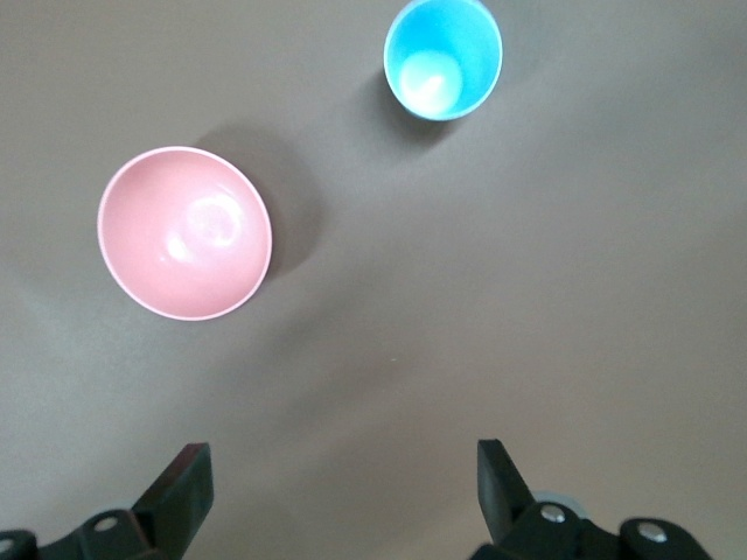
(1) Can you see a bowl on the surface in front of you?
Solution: Yes, there is a bowl on the surface.
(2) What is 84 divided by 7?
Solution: 12
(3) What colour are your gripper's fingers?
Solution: Black
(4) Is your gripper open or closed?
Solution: My gripper is open, with its two fingers spread apart.
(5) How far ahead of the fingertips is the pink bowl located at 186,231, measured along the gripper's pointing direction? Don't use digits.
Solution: Two hundred thirty-seven millimetres
